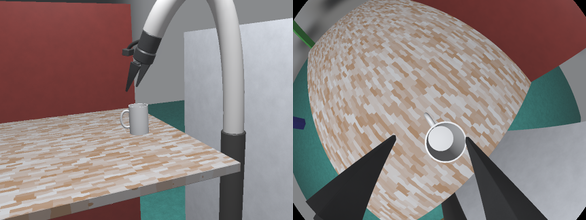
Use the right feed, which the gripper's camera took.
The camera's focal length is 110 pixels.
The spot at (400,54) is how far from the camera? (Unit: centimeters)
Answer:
34.9 centimeters
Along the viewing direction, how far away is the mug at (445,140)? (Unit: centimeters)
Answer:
29.7 centimeters
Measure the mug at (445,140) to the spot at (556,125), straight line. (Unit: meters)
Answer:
2.841 meters
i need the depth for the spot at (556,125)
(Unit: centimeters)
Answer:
137.5 centimeters
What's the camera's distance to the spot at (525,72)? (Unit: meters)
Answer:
0.401 meters
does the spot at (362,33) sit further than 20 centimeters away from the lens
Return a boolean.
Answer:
true
